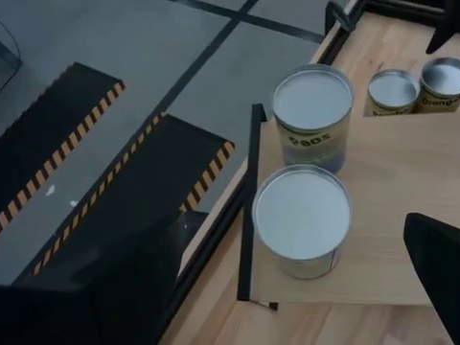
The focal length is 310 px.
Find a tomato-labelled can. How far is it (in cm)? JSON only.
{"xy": [394, 89], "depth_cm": 42.9}
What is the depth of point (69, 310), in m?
0.05
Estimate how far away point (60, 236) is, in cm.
144.7
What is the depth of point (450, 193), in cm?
30.0
